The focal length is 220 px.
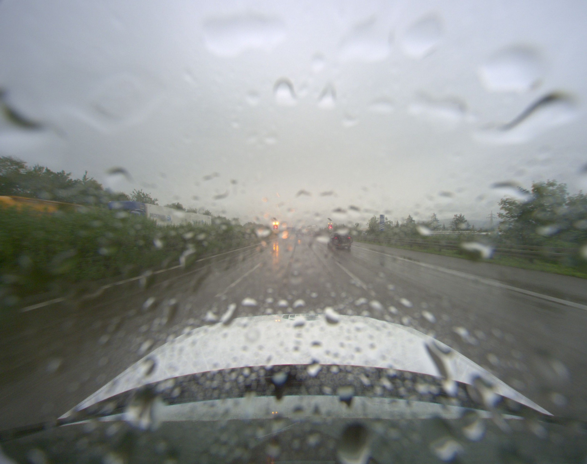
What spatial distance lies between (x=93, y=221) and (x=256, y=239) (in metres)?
24.9

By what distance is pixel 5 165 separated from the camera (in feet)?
78.1

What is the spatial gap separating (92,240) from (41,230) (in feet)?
4.61

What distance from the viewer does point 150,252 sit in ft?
31.9

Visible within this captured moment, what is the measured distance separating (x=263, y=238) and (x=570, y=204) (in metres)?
35.5

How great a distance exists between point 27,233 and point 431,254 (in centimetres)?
1799

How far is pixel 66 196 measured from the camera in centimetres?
2692

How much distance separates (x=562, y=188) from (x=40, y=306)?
2773cm

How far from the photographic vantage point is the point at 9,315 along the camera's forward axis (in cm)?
430

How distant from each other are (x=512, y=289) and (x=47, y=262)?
39.8 feet

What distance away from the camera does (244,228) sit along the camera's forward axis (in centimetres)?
2994

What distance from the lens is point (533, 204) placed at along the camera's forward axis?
1572 centimetres

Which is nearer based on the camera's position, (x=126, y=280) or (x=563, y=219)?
(x=126, y=280)

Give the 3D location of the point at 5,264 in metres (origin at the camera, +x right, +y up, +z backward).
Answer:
(-6.79, -0.77, -5.10)

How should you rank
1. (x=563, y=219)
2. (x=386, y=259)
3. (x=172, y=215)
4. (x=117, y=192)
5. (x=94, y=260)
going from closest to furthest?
1. (x=94, y=260)
2. (x=563, y=219)
3. (x=172, y=215)
4. (x=386, y=259)
5. (x=117, y=192)

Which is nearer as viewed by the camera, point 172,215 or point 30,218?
point 30,218

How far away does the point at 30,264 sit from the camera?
5563 mm

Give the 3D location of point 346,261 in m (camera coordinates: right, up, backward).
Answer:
(4.17, -2.55, -18.65)

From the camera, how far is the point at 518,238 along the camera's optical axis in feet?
56.7

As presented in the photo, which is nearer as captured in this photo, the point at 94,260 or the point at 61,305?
the point at 61,305

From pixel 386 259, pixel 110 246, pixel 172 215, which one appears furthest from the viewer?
pixel 386 259

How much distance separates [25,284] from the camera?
17.3 feet

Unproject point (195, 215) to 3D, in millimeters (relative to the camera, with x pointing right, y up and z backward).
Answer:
(-15237, 2226, -32763)
